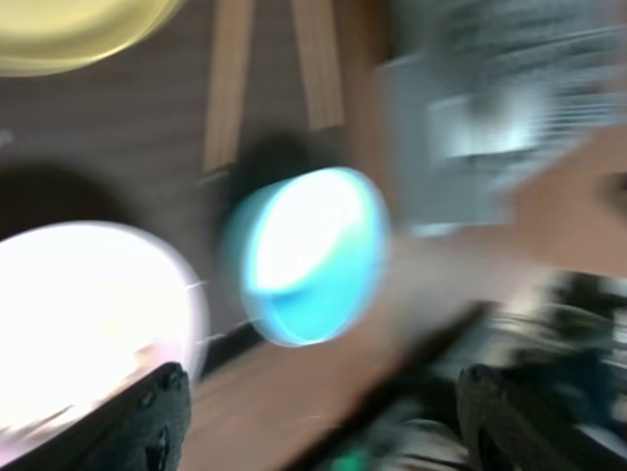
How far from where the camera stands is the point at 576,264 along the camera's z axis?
80.2cm

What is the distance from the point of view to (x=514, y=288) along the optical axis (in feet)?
2.005

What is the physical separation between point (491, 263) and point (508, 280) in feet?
0.220

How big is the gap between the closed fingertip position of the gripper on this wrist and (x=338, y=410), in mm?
315

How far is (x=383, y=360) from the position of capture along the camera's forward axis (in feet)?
1.367

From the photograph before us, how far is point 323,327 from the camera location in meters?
0.294

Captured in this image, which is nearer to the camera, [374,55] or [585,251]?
[374,55]

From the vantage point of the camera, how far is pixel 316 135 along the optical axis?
314mm

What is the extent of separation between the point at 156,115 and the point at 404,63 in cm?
23.0

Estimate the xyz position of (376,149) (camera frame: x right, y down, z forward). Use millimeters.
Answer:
(55, -74, 365)

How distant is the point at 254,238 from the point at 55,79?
0.129m

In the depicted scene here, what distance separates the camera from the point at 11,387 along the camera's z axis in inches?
7.97

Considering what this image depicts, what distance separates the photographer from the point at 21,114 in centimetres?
19.5

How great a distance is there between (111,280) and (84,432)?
0.176m

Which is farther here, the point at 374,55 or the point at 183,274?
the point at 374,55

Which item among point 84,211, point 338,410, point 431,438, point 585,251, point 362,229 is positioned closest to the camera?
point 84,211

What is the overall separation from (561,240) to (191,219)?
67.8cm

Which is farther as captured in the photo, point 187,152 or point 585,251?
point 585,251

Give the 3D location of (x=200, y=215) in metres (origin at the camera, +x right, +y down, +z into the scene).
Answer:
(-0.069, -0.012, 0.261)

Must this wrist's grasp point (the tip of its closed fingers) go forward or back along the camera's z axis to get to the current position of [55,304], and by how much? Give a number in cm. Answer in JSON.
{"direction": "forward", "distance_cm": 11.5}

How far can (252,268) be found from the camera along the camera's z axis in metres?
0.271

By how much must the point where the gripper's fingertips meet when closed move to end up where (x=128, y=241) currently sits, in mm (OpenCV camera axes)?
(-101, -31, 136)

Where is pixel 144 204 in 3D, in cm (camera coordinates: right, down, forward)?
(-9.4, -1.7, 23.8)

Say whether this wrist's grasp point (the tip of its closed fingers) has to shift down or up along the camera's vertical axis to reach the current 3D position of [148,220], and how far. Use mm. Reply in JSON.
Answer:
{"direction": "up", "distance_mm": 42}

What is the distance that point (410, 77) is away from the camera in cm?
37.1

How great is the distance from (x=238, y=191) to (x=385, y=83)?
17.1 centimetres

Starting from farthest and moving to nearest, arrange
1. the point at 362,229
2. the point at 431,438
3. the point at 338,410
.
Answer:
the point at 431,438
the point at 338,410
the point at 362,229
